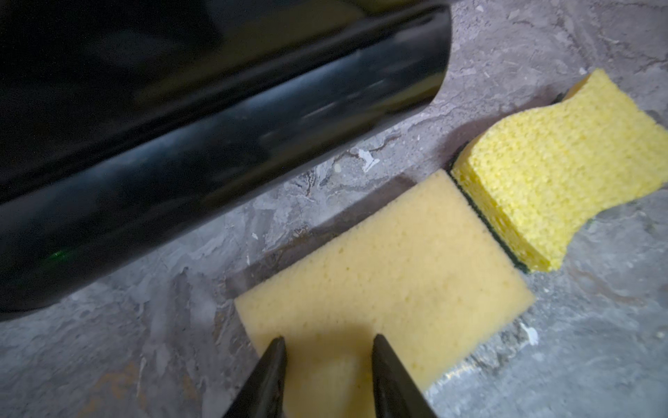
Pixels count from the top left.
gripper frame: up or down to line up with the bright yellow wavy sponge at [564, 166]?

up

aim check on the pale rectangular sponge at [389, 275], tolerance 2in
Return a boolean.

true

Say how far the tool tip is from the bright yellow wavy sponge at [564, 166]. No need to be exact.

14cm

